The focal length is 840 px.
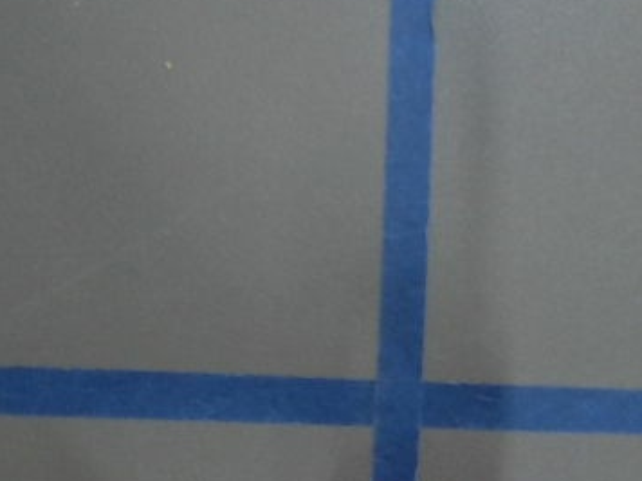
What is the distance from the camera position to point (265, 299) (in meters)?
0.177

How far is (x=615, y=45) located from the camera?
184mm

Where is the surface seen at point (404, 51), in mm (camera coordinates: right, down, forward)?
(18, -41, 180)

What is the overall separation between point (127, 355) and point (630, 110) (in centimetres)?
12.1

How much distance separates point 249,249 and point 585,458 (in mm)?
87

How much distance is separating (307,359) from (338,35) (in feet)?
0.227

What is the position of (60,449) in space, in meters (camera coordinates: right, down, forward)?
(-0.053, 0.043, 0.173)

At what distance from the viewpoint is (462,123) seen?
0.181 m

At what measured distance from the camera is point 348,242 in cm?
17.8

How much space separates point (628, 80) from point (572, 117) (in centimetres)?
1.6

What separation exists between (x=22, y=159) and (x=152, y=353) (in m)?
0.048

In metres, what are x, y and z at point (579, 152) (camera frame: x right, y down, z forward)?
(0.057, -0.019, 0.183)

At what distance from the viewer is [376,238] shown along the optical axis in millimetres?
179

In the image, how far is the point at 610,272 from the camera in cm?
18.4

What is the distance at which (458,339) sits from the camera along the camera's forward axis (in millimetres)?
180

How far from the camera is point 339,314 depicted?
7.01 inches

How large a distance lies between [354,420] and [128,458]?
0.156 ft

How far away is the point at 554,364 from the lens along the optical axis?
182 millimetres
